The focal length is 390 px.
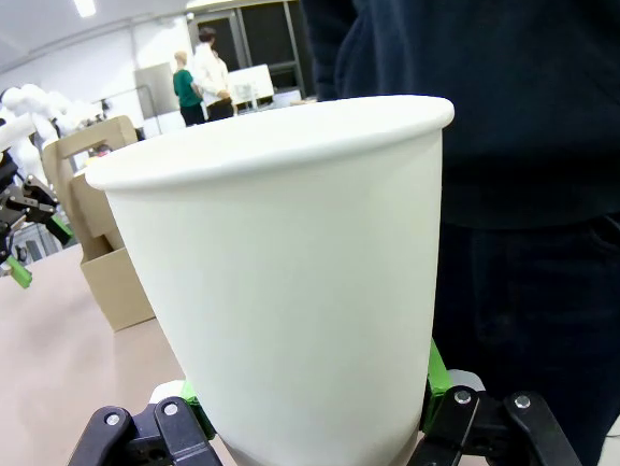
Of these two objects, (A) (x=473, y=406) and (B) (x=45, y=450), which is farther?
(B) (x=45, y=450)

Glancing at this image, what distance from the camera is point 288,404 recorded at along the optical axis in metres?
0.077

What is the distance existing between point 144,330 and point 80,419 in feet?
0.441

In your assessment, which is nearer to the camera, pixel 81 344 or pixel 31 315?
pixel 81 344

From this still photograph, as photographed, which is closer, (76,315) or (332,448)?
(332,448)

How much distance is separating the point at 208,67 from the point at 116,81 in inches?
87.17

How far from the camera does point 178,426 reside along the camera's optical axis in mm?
87

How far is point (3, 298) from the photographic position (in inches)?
22.14

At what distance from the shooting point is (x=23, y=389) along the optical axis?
324 millimetres

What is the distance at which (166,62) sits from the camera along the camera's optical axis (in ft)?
16.723

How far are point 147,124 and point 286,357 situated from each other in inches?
228.38

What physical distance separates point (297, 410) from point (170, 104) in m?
5.805

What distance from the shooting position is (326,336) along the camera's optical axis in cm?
7.0

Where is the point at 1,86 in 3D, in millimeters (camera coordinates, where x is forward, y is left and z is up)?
(4035, 4395, 2131)

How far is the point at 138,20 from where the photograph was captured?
15.493 ft

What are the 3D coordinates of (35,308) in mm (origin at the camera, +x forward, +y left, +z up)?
(500, 431, -115)

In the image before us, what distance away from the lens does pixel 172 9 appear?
187.67 inches

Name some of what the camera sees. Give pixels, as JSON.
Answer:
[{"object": "cup", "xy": [287, 290]}]
